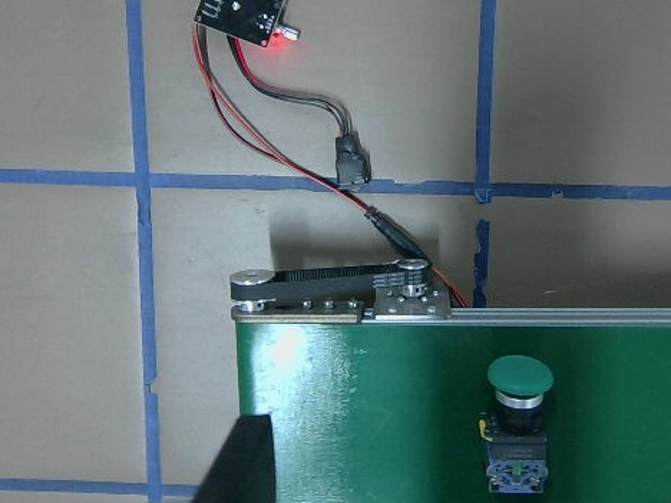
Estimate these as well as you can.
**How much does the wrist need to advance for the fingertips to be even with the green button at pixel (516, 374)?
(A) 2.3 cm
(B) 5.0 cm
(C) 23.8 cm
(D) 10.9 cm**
(C)

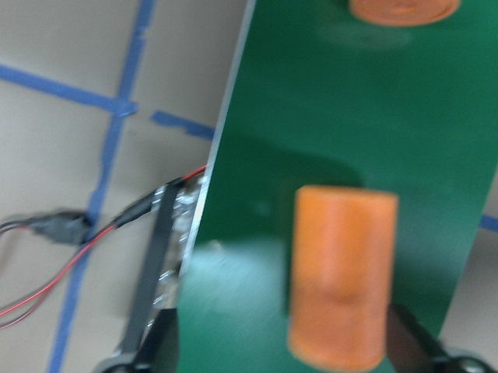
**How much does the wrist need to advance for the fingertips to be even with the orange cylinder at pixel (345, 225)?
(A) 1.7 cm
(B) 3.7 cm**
(A)

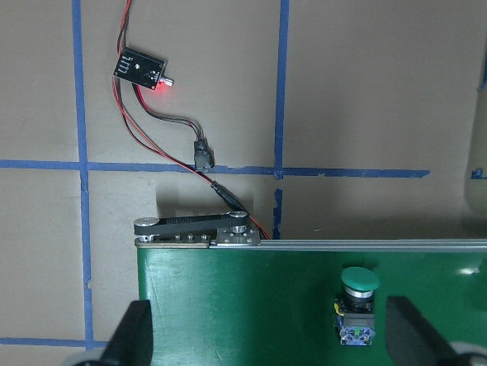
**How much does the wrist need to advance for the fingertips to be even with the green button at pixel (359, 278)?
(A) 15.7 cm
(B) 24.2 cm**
(B)

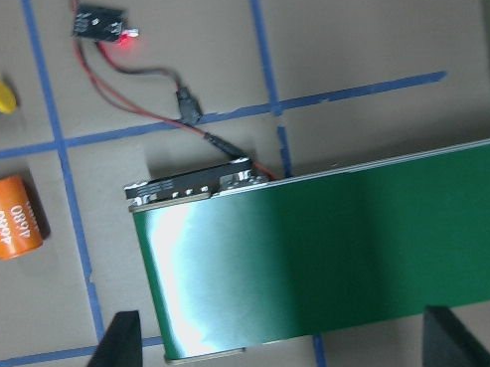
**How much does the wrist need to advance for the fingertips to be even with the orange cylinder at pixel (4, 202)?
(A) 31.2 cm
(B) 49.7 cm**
(A)

